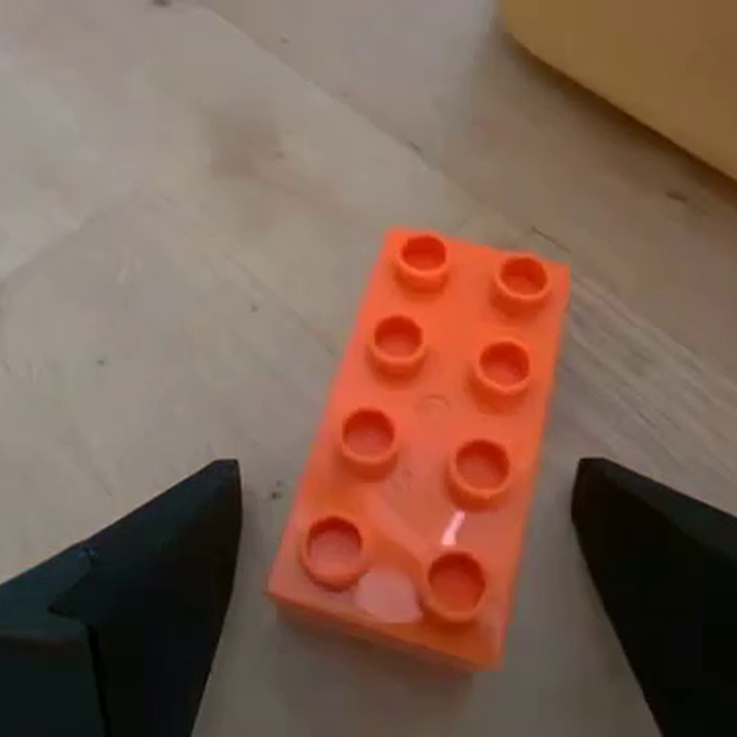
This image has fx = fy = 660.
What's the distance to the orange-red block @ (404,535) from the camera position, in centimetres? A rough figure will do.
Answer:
Around 8 cm.
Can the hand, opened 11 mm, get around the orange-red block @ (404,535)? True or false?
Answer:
False.
